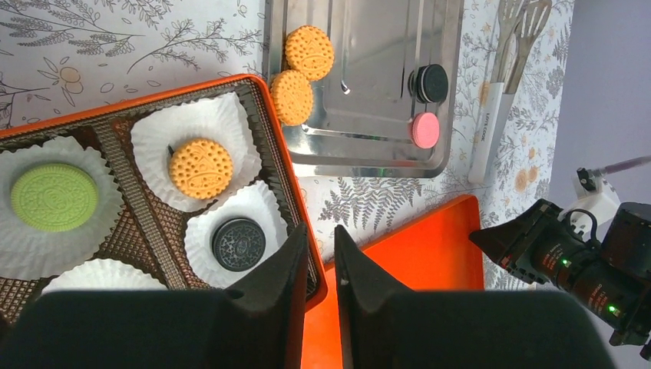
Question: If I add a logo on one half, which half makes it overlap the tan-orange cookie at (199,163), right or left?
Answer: Left.

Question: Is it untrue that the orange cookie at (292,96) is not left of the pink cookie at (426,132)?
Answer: Yes.

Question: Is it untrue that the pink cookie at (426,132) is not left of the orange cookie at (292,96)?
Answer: No.

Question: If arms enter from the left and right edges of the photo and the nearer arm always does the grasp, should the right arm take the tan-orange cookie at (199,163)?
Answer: No.

